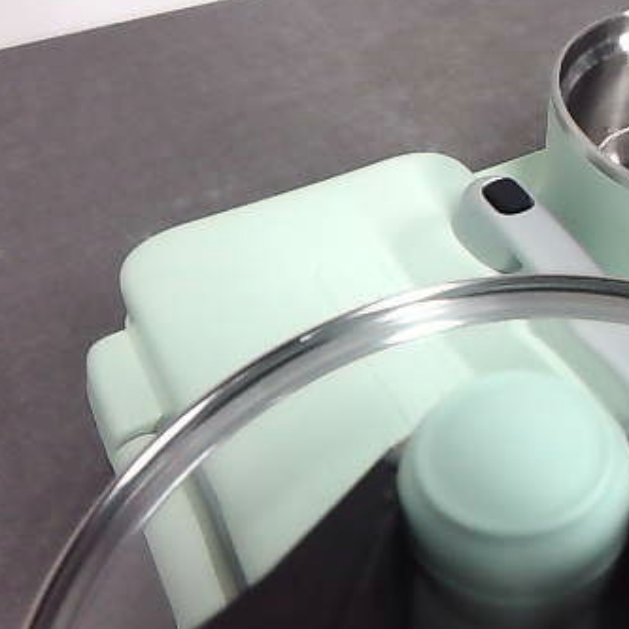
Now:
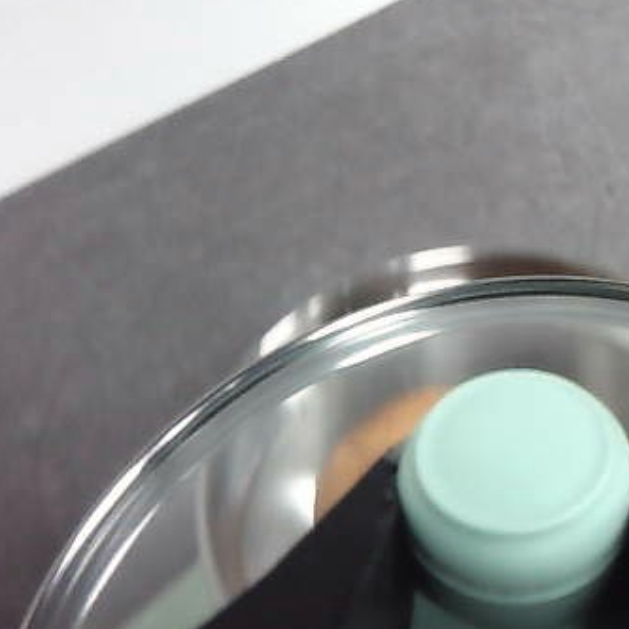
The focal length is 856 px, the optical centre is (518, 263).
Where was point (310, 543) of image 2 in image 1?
on the gripper
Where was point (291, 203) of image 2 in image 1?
[591, 14]
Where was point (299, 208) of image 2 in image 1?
[596, 19]
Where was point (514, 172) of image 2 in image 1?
out of view
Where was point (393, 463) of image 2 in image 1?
on the gripper
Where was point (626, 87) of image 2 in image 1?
out of view
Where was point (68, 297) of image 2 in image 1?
[432, 33]
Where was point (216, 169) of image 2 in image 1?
out of view
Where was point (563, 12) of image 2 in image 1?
out of view
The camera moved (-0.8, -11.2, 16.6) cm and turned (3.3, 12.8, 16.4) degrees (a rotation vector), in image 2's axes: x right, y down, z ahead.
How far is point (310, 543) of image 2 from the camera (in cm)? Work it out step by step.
Match in image 1: it moves with the camera, so can't triangulate
Estimated depth ≈ 9.2 cm
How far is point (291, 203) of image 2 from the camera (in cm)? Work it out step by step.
Match in image 1: (591, 14)
Lens distortion: small
Without the rotation = (591, 14) rotated by (-3.3, -12.8, -16.4) degrees = (335, 80)
Parallax in y = 80 − 203 = -123 px
Pixels from centre = 80 − 263 = -183 px
Depth = (focal length × move down − pixels from centre × move ahead) / parallax = (856 × (-11.2) − (-183) × 16.6) / (-123) = (-9587.2 − (-3037.8)) / (-123) = -6549.4 / (-123) = 53.2 cm
